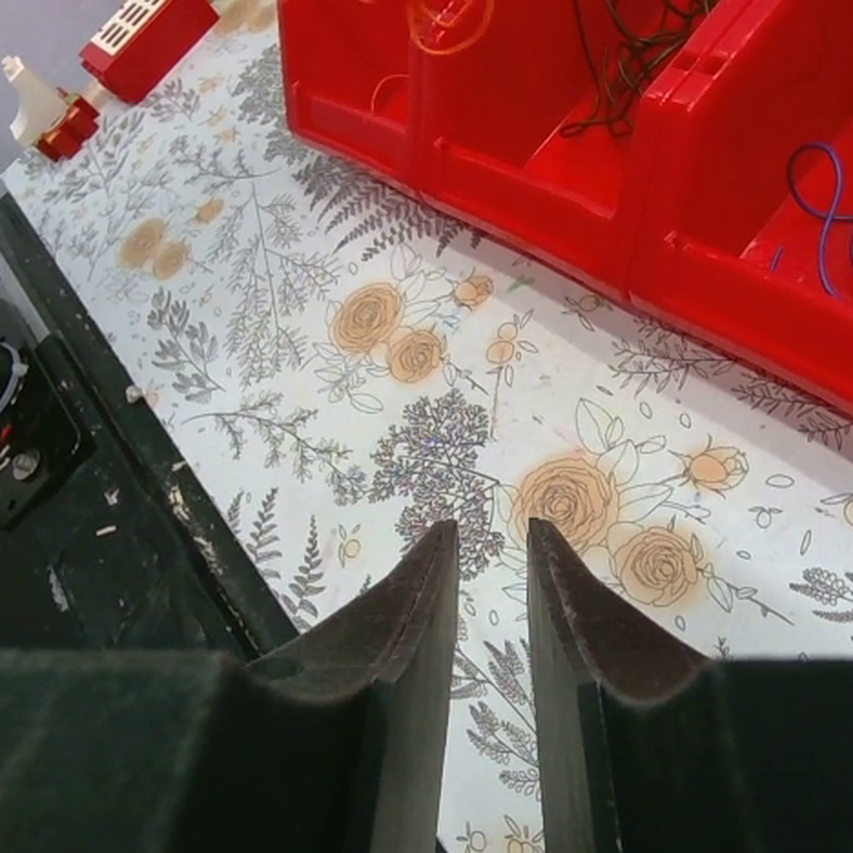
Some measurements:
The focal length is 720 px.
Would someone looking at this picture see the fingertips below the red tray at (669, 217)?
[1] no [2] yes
2

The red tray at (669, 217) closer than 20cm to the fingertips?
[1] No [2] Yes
2

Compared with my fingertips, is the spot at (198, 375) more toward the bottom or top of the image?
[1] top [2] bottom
1

